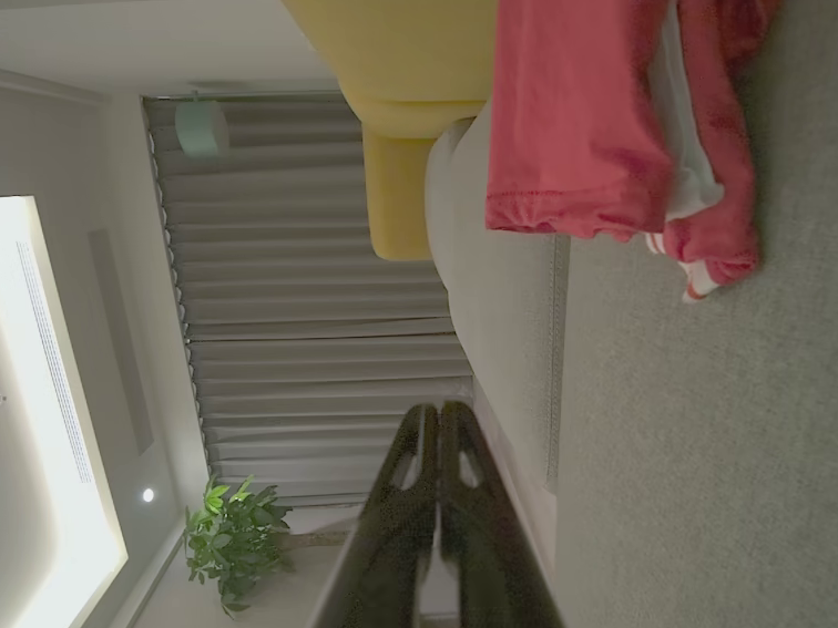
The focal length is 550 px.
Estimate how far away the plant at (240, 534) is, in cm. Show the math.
True size ≈ 70.9 cm
Edges: (190, 579), (276, 504)
Apparent size = √((276 - 190)² + (579 - 504)²) = 114 px
Distance from the camera = focal length × true size / apparent size = 550 × 70.9 / 114 = 342.1 cm
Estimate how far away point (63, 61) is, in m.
2.207
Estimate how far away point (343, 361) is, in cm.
390.4
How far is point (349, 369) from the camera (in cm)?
393.0
